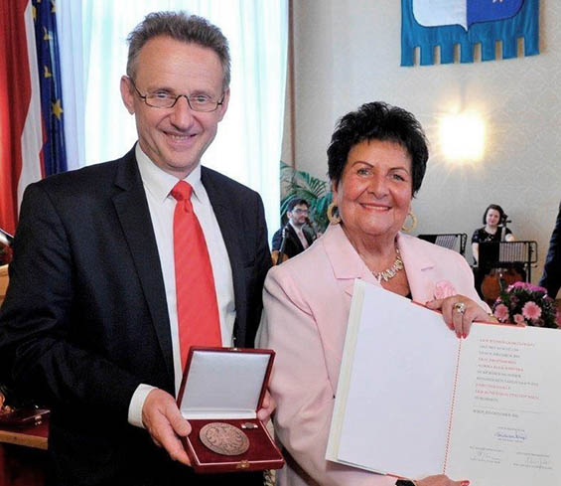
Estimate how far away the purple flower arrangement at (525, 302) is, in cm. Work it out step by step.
Endpoints: (493, 304), (556, 309)
Real span ~ 34.2 cm
Span in the image = sqrt((556 - 493)**2 + (309 - 304)**2) = 63 px
Focal length ~ 740 px
Depth = focal length * real span / span in the image = 740 * 34.2 / 63 = 401.7 cm
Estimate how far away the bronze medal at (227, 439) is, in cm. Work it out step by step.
Endpoints: (198, 432), (249, 445)
Real span ~ 10.0 cm
Span in the image = sqrt((249 - 198)**2 + (445 - 432)**2) = 53 px
Depth = focal length * real span / span in the image = 740 * 10.0 / 53 = 139.6 cm
